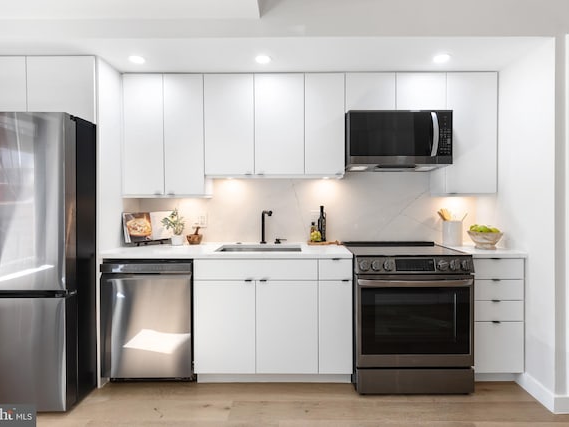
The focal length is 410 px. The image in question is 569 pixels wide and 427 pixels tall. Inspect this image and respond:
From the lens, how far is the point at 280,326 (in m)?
2.74

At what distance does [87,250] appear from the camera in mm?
2641

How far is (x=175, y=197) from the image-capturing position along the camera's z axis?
317cm

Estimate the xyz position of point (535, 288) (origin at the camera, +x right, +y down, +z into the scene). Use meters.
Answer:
(1.63, 0.49, 2.62)

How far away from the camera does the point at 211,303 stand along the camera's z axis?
2751 millimetres

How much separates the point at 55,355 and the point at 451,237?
9.34 feet

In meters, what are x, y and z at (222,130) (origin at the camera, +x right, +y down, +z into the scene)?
(-0.47, -0.63, 3.09)

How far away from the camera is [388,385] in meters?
2.64

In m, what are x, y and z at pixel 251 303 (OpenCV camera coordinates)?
(-0.22, 0.61, 2.74)

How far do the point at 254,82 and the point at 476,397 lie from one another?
268 cm

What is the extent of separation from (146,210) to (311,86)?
170 centimetres

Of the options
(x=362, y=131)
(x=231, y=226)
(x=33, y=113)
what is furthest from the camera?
(x=231, y=226)

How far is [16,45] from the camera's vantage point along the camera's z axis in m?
2.58

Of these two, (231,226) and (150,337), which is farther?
(231,226)

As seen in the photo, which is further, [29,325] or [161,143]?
[161,143]

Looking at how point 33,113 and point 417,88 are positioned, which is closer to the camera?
point 33,113

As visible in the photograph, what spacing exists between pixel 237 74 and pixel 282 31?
717mm

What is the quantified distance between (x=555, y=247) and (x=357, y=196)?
146 cm

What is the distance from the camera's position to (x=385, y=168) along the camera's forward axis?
3148 millimetres

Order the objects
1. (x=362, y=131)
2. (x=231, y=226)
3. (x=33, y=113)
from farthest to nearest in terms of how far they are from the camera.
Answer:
(x=231, y=226) > (x=362, y=131) > (x=33, y=113)

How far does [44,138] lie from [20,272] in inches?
31.0

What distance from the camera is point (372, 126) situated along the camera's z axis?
2873mm

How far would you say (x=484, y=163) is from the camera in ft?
10.1
